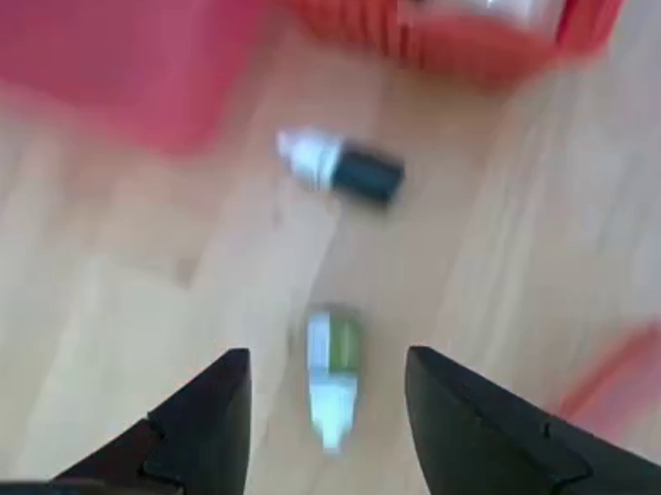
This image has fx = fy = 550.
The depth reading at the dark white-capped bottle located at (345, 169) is 0.206 meters.
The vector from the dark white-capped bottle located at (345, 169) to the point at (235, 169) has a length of 0.048 meters.
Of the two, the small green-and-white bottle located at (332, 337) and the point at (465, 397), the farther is the small green-and-white bottle located at (332, 337).
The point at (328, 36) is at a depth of 0.222 meters.
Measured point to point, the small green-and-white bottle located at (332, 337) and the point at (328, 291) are 0.025 meters apart.
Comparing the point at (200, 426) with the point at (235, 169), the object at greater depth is the point at (235, 169).
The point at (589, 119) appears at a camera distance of 0.218 meters.
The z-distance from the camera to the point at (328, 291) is 0.215 meters.
